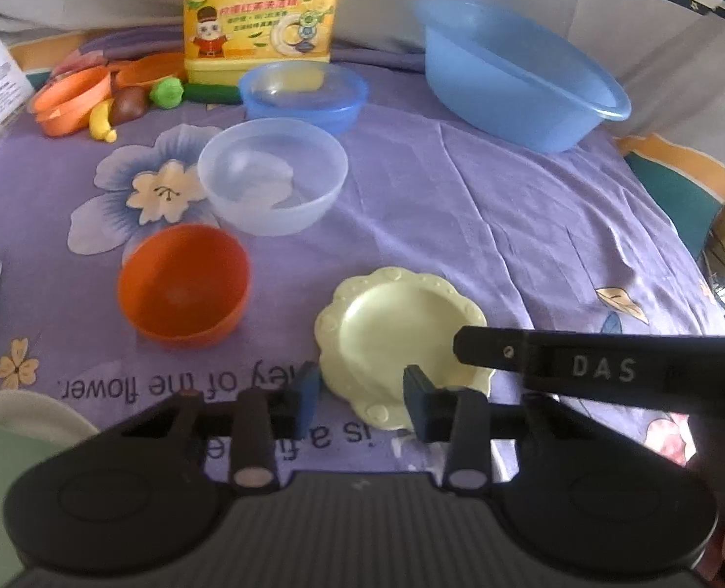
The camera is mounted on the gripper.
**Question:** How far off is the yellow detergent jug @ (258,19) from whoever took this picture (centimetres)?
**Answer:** Roughly 24.7 cm.

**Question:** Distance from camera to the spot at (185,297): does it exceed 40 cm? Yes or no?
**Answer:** no

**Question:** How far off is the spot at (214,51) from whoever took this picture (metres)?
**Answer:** It's about 0.265 m away.

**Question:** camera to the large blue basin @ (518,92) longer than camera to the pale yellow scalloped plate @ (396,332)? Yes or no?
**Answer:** yes

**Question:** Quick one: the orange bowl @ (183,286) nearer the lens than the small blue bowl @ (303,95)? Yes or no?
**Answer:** yes

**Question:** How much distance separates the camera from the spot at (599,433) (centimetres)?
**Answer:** Depth: 6.9 cm.

